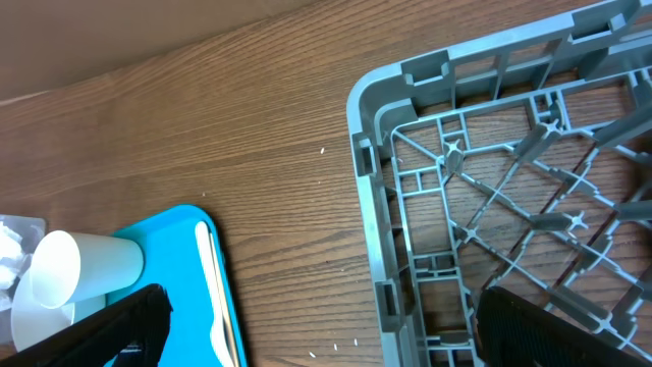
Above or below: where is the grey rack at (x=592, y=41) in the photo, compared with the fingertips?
above
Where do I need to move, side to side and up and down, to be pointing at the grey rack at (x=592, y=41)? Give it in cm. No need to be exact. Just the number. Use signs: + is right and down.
+16, -7
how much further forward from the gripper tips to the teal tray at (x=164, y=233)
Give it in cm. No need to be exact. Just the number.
26
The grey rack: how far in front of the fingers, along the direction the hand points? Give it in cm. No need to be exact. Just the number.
14
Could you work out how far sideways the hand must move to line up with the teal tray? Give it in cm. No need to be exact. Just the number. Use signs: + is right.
-19
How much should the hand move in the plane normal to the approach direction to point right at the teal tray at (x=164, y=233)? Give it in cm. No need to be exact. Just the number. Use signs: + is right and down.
-19, +15
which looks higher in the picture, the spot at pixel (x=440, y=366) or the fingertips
the fingertips
